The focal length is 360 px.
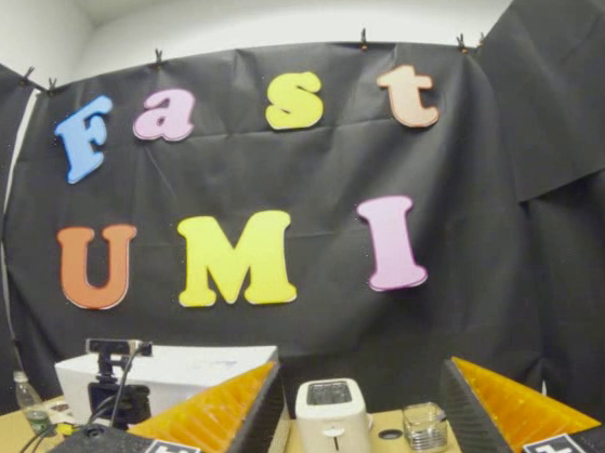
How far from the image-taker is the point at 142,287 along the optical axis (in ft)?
3.253

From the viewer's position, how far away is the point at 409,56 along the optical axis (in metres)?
1.123

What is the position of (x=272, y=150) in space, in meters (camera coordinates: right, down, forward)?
(-0.101, -0.276, 1.093)

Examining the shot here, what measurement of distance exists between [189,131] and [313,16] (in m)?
1.065

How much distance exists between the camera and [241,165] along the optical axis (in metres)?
1.093

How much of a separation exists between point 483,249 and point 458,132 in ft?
1.444

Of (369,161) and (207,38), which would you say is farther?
(207,38)

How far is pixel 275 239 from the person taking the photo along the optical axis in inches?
40.60

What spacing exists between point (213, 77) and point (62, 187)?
2.383ft

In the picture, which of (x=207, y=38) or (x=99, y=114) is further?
(x=207, y=38)

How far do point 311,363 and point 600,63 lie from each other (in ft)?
3.886

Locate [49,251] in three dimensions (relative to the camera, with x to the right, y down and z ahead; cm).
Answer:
(-88.1, 9.2, 95.9)

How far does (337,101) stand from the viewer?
1114 millimetres

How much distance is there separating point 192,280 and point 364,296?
515mm

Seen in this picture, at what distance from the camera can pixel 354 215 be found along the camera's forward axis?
102.3 cm

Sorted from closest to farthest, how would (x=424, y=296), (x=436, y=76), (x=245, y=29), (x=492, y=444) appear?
(x=492, y=444) → (x=424, y=296) → (x=436, y=76) → (x=245, y=29)

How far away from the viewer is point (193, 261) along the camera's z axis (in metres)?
1.022

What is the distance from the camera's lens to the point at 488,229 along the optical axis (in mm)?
928

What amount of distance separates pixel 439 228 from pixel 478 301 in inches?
10.86

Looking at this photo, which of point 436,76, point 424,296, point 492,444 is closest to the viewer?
point 492,444

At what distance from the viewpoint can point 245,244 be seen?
1.032 m

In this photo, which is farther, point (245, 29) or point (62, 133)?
point (245, 29)

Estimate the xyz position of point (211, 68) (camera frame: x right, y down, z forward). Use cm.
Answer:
(-36.9, -68.8, 118.7)
